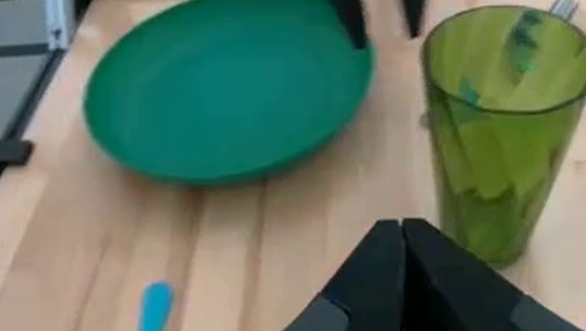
**Question:** What's the z-distance of the surface at (113, 215) from the camera?
[1] 0.337 metres
[2] 0.475 metres
[3] 0.239 metres
[4] 0.670 metres
**Answer:** [2]

**Question:** What depth does the camera see the surface at (440, 298) at?
[1] 0.137 metres
[2] 0.075 metres
**Answer:** [2]

**Question:** The surface at (13, 163) vs the surface at (476, 143): is the first one nearer the camera?
[1] Yes
[2] No
**Answer:** [2]

**Question:** What distance is there between the surface at (470, 272) and the surface at (113, 215)?
[1] 0.205 metres
[2] 0.427 metres
**Answer:** [2]

**Question:** The surface at (392, 54): more than 0.2 metres from the lens or not?
[1] No
[2] Yes
**Answer:** [2]

**Question:** Can you tell how far the surface at (564, 169) is from the camera?
[1] 0.233 metres
[2] 0.435 metres
[3] 0.814 metres
**Answer:** [2]

**Question:** The surface at (470, 272) is how far from the camera?
[1] 0.080 metres
[2] 0.050 metres
[3] 0.020 metres
[4] 0.031 metres
**Answer:** [1]

**Question:** For the log: distance between the surface at (564, 169) and the surface at (13, 163)?
[1] 0.313 metres
[2] 0.218 metres
[3] 0.151 metres
[4] 0.451 metres
**Answer:** [4]

